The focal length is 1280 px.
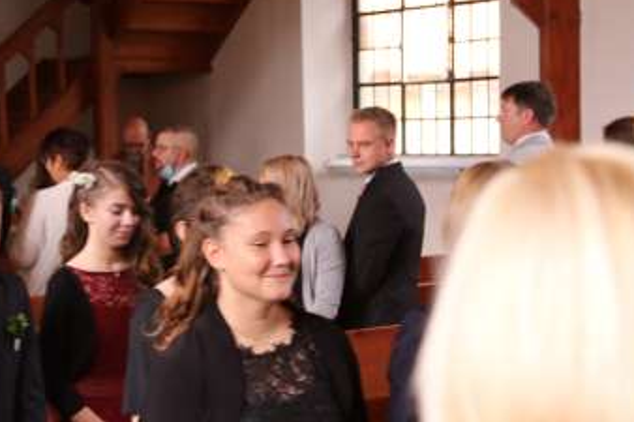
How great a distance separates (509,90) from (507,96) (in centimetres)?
5

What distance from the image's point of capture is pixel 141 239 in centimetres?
444

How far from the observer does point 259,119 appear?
495 inches

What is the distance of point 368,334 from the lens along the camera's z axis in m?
4.63

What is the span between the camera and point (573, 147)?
1220mm

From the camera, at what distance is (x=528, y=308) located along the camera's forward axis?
109 centimetres

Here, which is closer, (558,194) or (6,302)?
(558,194)

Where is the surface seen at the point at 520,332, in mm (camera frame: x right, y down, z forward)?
(173, 104, 1092)

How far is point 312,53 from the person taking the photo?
1198 cm

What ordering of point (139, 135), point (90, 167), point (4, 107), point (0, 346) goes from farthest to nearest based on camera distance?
1. point (4, 107)
2. point (139, 135)
3. point (90, 167)
4. point (0, 346)

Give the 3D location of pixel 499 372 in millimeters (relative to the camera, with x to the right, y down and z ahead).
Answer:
(157, 139, 1104)

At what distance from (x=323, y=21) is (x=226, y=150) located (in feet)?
6.14

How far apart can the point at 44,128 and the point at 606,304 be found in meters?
11.4

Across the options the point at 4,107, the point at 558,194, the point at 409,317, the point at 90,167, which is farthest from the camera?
the point at 4,107

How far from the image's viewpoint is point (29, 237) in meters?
5.90

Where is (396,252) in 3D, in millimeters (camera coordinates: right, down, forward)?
(363, 188, 5832)

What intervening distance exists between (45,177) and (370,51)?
19.2 ft

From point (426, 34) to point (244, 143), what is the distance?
2345 mm

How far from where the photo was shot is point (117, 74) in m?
12.5

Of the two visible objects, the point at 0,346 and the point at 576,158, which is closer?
the point at 576,158

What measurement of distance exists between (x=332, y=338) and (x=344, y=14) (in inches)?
369

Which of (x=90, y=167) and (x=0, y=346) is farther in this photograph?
(x=90, y=167)

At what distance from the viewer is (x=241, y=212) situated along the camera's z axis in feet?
9.92
